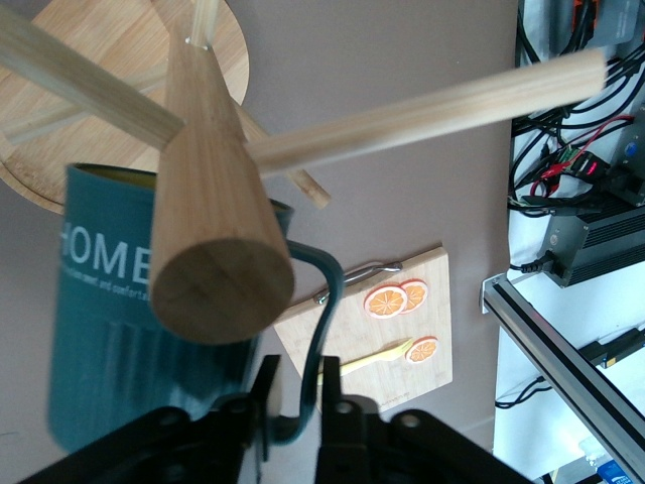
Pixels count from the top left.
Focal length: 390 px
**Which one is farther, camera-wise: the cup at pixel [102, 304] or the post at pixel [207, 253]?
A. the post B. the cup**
B

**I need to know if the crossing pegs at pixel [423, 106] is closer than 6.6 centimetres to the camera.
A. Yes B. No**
B

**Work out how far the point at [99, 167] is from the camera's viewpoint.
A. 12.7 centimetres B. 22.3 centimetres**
A

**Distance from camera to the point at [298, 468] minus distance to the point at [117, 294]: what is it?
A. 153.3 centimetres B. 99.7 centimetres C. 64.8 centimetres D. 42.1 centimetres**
C

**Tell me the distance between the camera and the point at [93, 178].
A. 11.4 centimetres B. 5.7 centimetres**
A

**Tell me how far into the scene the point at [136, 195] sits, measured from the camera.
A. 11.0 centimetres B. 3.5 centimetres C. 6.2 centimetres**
A

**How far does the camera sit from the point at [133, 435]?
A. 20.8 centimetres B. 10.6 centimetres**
B

